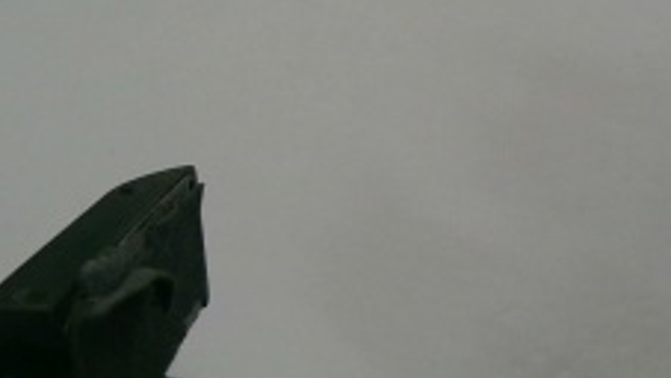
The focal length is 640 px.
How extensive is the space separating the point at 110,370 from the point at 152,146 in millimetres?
184

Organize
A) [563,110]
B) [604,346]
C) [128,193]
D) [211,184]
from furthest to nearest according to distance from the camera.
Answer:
[211,184] → [563,110] → [604,346] → [128,193]

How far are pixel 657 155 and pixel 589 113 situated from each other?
0.081 ft

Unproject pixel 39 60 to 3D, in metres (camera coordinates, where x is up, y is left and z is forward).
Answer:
(0.058, 0.130, 0.301)

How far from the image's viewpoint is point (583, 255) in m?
0.169

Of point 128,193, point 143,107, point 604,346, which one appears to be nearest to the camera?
point 128,193

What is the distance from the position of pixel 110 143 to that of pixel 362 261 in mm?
120

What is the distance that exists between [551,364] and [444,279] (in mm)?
37

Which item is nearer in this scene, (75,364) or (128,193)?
(75,364)

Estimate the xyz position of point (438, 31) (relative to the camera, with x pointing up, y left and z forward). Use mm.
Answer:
(58, -38, 231)

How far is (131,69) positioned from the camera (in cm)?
27.6

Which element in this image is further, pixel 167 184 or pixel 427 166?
pixel 427 166

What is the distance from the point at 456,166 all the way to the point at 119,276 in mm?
138

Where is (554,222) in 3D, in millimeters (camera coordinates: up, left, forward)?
(-10, -62, 176)

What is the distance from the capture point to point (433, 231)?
0.188 m

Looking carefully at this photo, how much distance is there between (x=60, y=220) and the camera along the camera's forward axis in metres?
0.242

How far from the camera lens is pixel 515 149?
0.633 feet

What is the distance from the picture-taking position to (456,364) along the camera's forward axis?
0.166 metres

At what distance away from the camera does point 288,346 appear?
18.5cm

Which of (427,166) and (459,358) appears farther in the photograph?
(427,166)

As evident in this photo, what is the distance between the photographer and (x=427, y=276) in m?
0.182

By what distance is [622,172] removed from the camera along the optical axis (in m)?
0.177
